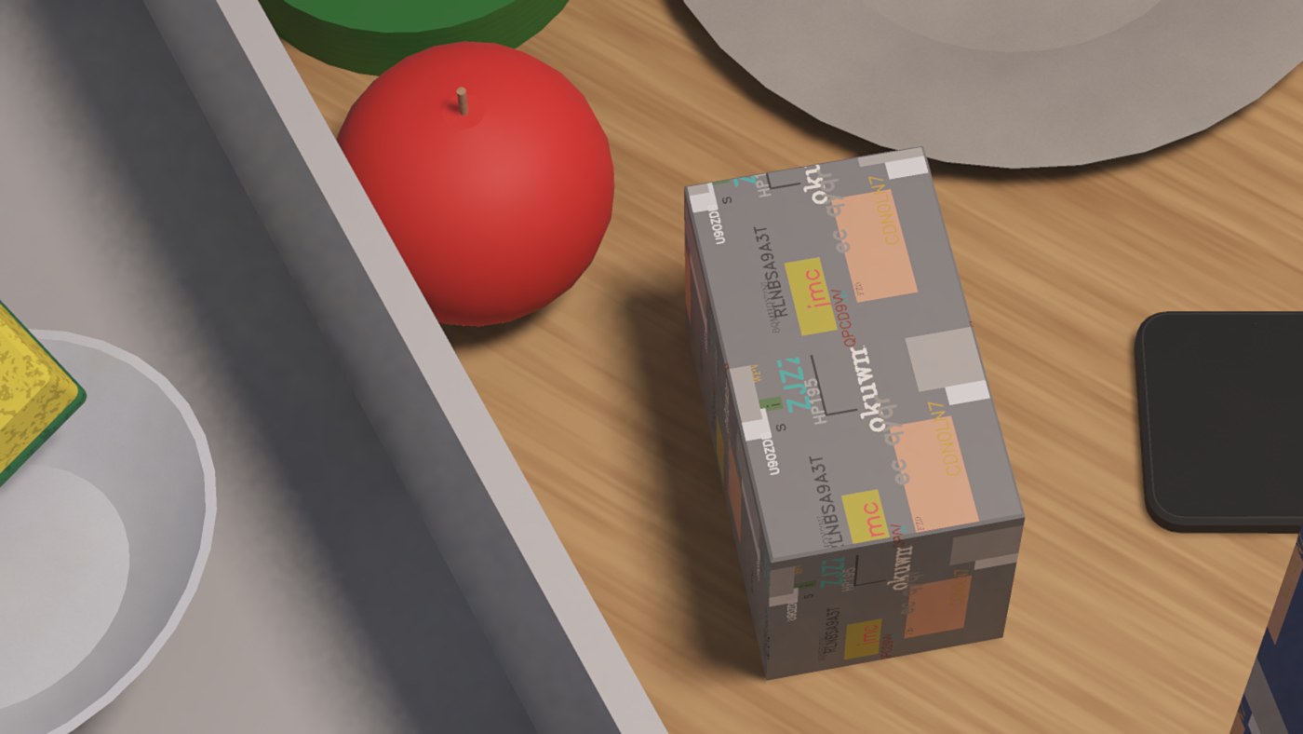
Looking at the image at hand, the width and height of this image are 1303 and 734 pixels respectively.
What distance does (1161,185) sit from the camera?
986mm

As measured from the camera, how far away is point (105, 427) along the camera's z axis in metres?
0.914

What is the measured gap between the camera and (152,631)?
0.862m

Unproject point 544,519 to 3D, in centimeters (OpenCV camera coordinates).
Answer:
(-2.6, 3.7, 80.1)

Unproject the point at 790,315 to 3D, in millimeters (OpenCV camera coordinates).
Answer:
(37, -14, 879)

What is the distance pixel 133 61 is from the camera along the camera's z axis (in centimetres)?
100.9

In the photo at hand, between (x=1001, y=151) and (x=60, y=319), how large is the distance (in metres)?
0.279

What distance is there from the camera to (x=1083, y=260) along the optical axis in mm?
973

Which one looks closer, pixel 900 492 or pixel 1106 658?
pixel 900 492

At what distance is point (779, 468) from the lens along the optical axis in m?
0.856

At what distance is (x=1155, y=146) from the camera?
975mm

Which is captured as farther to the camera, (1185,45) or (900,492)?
(1185,45)

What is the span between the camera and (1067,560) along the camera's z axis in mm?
926

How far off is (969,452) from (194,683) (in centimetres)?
22.3

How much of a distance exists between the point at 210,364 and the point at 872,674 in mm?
211

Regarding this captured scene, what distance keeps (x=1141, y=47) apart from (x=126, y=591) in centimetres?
34.6

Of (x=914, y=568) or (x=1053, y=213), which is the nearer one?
(x=914, y=568)
